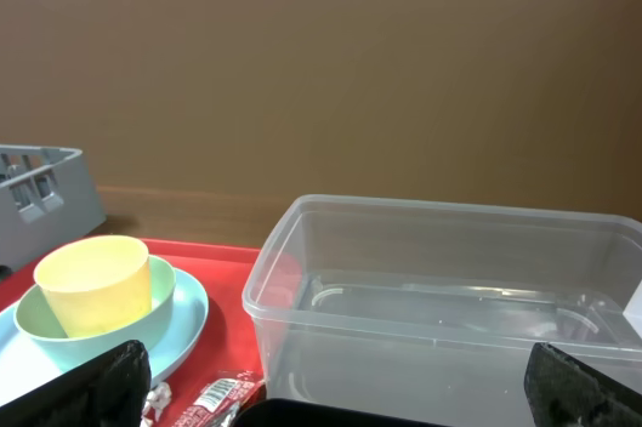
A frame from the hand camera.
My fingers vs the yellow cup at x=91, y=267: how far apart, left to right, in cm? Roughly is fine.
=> 20 cm left or so.
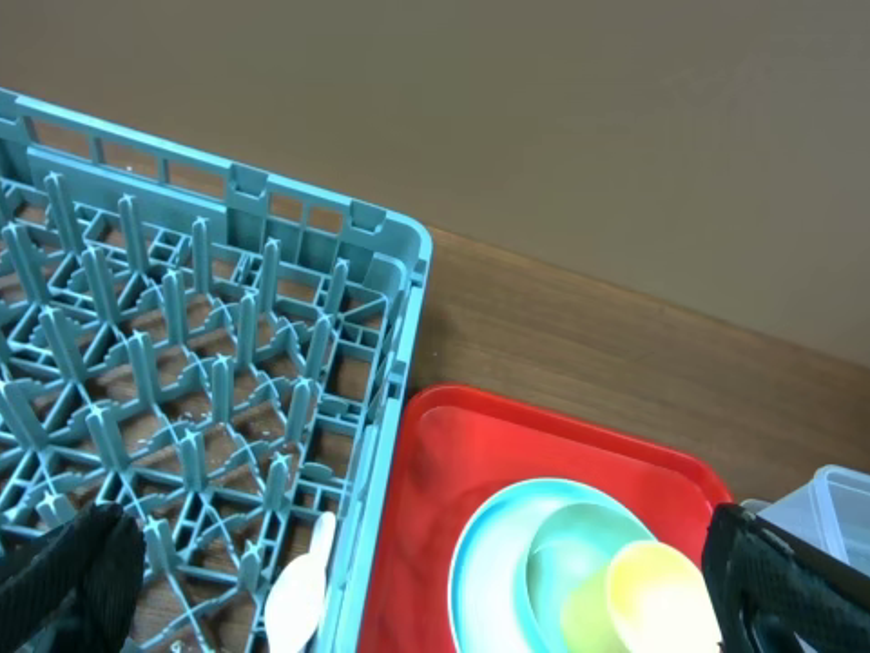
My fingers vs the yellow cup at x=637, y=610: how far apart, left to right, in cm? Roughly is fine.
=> 13 cm right or so.
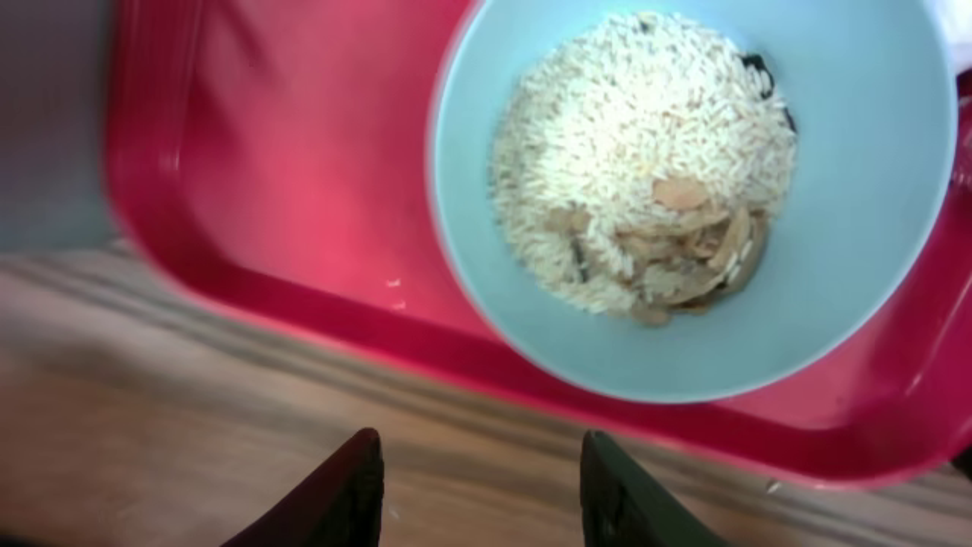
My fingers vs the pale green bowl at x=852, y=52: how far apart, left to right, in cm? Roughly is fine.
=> 10 cm right or so.
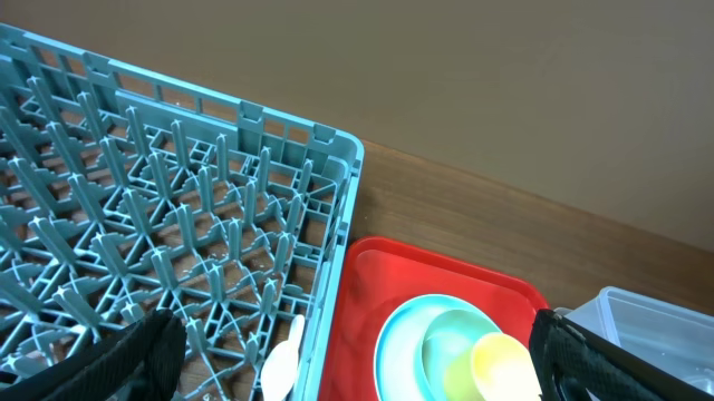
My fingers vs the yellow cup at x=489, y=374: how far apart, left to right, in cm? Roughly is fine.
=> 13 cm right or so.
